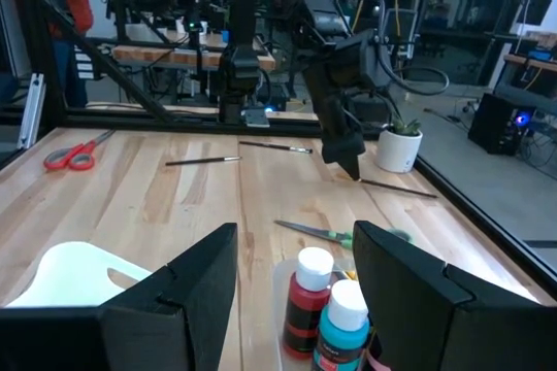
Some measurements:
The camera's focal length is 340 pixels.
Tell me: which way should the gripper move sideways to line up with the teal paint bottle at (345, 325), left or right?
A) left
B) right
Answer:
B
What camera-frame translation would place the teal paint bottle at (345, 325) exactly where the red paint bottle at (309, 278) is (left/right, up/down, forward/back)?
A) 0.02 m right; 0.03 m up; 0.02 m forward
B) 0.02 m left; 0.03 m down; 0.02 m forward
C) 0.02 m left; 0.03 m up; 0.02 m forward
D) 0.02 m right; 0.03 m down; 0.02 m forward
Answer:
C
